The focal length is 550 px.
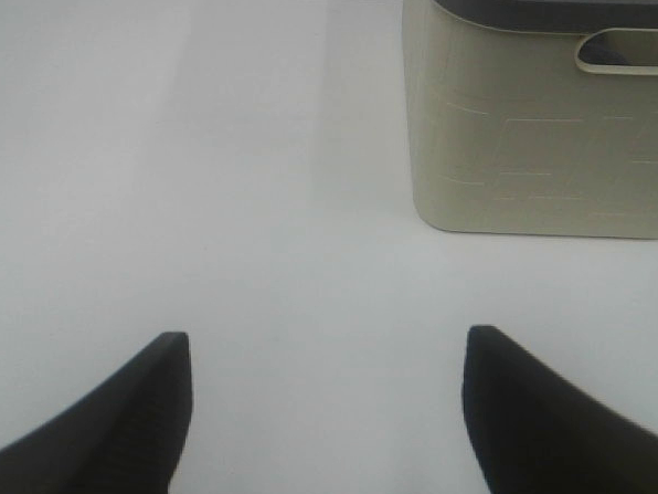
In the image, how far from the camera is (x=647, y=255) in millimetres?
445

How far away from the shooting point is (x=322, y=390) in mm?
375

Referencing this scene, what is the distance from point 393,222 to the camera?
465 mm

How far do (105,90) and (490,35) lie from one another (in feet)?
1.374

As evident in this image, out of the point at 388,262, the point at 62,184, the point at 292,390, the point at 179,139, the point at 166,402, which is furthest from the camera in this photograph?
the point at 179,139

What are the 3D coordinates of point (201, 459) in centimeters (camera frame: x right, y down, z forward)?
(-7.9, 13.1, 34.9)

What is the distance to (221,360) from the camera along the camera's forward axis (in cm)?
38.7

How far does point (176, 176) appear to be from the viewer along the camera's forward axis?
0.495m

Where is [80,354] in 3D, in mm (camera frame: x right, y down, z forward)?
(-173, 74, 389)

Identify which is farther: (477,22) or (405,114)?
(405,114)

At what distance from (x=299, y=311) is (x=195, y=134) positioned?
222 mm

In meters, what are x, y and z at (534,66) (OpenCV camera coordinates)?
(0.117, -0.102, 0.313)

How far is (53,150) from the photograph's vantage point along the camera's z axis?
51.2 centimetres

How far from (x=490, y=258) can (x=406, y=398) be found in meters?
0.139

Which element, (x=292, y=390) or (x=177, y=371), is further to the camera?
(x=292, y=390)

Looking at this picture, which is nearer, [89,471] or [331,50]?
[89,471]

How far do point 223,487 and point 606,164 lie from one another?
0.322m

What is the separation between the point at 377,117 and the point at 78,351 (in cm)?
33.9

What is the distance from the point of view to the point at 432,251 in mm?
447

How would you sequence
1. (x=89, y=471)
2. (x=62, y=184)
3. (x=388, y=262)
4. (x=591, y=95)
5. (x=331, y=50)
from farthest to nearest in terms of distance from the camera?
1. (x=331, y=50)
2. (x=62, y=184)
3. (x=388, y=262)
4. (x=591, y=95)
5. (x=89, y=471)

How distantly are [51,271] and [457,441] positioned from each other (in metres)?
0.322

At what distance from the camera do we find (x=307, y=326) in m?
0.404

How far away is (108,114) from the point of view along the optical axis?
54.5 centimetres
